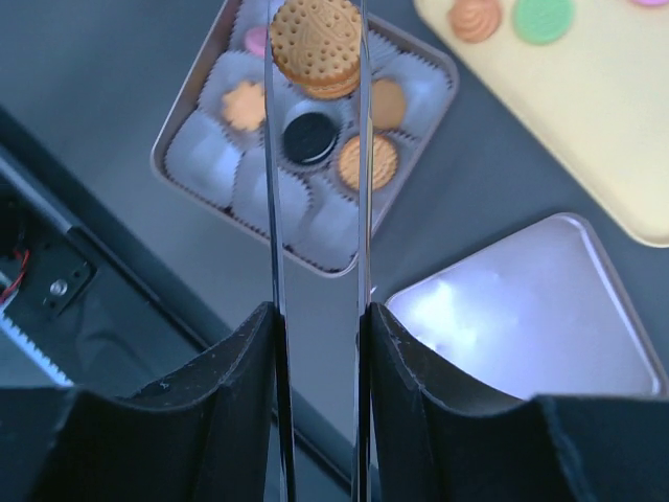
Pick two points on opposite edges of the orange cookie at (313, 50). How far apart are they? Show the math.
Actual span ≈ 4.2 cm
Edge pixels: (272, 50), (359, 50)
Span in pixels = 359 - 272 = 87 px
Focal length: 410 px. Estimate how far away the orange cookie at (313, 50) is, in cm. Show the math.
Distance from the camera = focal length · actual span / span in pixels = 410 · 4.2 / 87 = 19.8 cm
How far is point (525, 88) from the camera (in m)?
0.336
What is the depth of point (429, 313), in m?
0.361
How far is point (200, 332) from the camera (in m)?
0.399
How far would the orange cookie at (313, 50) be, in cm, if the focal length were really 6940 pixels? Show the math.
Distance from the camera = focal length · actual span / span in pixels = 6940 · 4.2 / 87 = 335.0 cm
